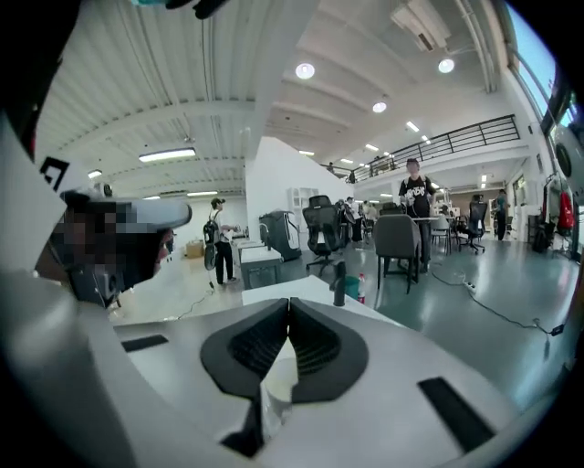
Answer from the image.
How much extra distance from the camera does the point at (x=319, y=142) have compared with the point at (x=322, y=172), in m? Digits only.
2.38

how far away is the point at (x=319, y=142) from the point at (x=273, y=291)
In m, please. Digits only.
8.42

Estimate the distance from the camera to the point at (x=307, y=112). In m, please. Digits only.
4.81

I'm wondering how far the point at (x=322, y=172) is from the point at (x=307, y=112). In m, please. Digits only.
3.09

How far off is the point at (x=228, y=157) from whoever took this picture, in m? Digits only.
3.05

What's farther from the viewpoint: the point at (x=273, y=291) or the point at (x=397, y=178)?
point at (x=397, y=178)

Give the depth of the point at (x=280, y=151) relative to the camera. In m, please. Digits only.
3.69

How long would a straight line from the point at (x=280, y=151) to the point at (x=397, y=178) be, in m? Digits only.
4.42

